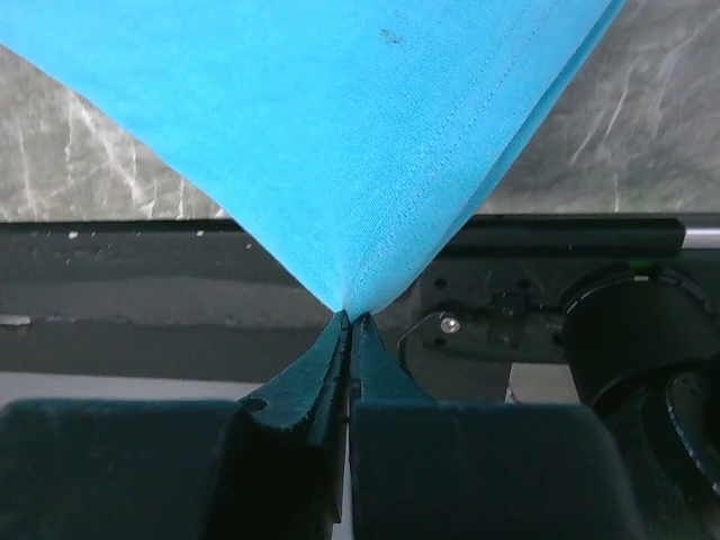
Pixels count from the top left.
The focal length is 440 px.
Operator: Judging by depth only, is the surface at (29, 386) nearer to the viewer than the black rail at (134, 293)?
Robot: No
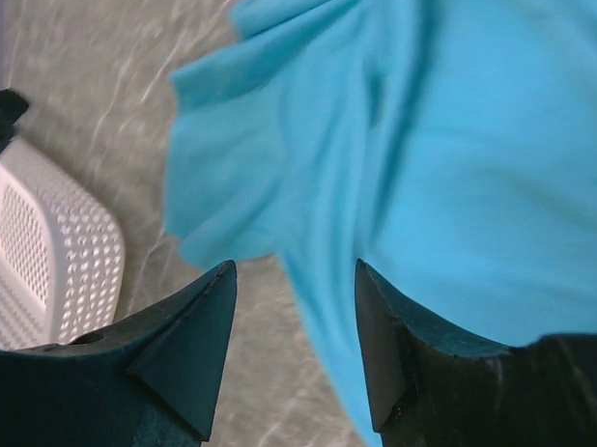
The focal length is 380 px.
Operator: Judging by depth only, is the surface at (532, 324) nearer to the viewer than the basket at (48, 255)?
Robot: Yes
